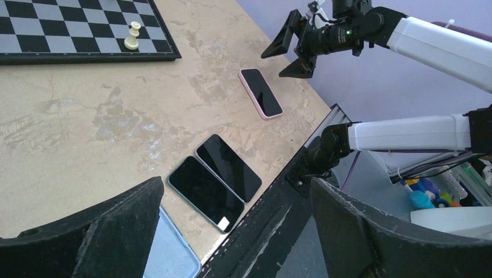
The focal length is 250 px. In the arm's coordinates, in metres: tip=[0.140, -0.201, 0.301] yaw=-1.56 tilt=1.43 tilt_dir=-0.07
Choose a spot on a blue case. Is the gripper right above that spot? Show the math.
Blue case: pixel (173, 262)
Where the gripper would land: (144, 250)
Offset right in the image ≈ 0.042 m
Offset up in the image ≈ -0.013 m
Image right, in the arm's axes = (cos(yaw), sin(yaw)) = (cos(-1.56), sin(-1.56)) = (0.011, -1.000)
Image up, in the arm's axes = (-sin(yaw), cos(yaw)) = (1.000, 0.011)
Move = offset right × image right + offset up × image up = 0.042 × (0.011, -1.000) + (-0.013) × (1.000, 0.011) = (-0.013, -0.042) m
Target = tip + move = (0.140, -0.201) + (-0.013, -0.042) = (0.127, -0.243) m
Length of the move = √((-0.013)² + (-0.042)²) = 0.044 m
Lined up (within 0.02 m)? 0.044 ≥ 0.02, so no
